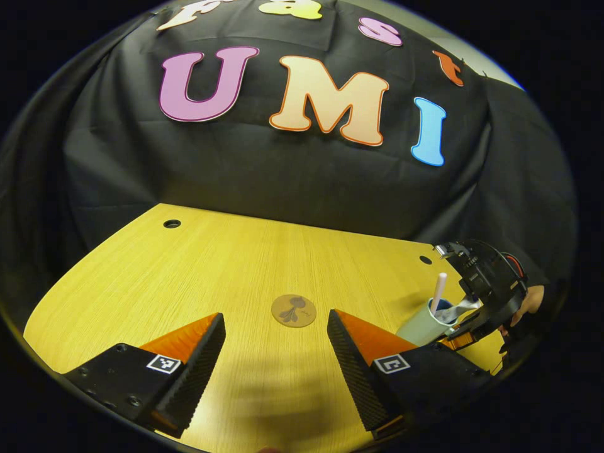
1. Quick sanity check: point (255, 238) more than 75 cm out from the camera? Return a boolean.
False
2. Where along the depth axis is point (363, 208), counting from the camera?
Its depth is about 68.8 cm.
3. Estimate how far from the lens point (251, 311) is.
I'd say 32.3 cm.
4. If I drew a straight line from point (389, 195) to point (251, 311), how long would it be?
I get 60.9 cm.
5. From where this photo was taken, how far away is point (206, 100)?
About 41.1 cm from the camera.
6. How much distance separates the camera from point (341, 332)?
I'd estimate 11.4 cm.
7. Compute the norm of the vector from point (413, 257) to point (255, 238).
Around 57.4 cm.
8. What is the Euclidean distance between point (363, 208) and point (341, 332)?
roughly 62.4 cm
